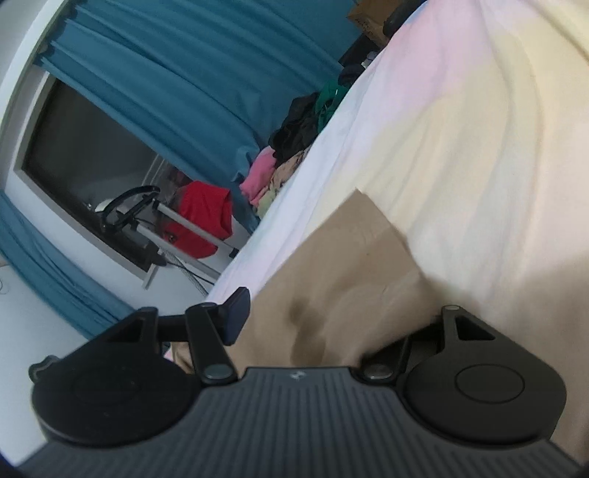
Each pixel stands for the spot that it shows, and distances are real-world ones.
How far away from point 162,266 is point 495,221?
66.49 inches

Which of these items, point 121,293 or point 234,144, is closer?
point 234,144

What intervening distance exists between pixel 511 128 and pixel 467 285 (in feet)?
0.27

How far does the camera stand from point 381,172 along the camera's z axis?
18.9 cm

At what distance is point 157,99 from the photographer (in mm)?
1134

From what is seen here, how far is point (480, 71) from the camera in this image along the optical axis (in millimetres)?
135

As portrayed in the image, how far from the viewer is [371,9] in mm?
934

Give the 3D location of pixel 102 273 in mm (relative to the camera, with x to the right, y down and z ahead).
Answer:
(-1297, 290, 1456)

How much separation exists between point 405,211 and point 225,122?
1.29 meters

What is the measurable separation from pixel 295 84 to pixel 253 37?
34.3 centimetres

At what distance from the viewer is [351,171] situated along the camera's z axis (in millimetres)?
232

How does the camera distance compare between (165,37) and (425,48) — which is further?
(165,37)

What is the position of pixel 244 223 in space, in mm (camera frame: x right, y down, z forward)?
(-254, -29, 1267)

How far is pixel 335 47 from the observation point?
1.20 metres

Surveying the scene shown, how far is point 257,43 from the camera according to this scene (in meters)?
1.14

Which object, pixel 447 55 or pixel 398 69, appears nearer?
pixel 447 55

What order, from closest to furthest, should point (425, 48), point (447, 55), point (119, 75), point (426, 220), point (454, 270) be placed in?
point (454, 270), point (426, 220), point (447, 55), point (425, 48), point (119, 75)

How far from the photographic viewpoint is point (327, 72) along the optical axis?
124.9cm

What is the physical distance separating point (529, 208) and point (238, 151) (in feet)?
4.33

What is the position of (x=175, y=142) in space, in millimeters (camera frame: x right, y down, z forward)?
(-618, -435, 1217)

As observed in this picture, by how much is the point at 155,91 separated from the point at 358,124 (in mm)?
1304

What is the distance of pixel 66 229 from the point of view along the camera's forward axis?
1.32 metres

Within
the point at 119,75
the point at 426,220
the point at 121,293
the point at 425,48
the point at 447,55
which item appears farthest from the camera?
the point at 121,293
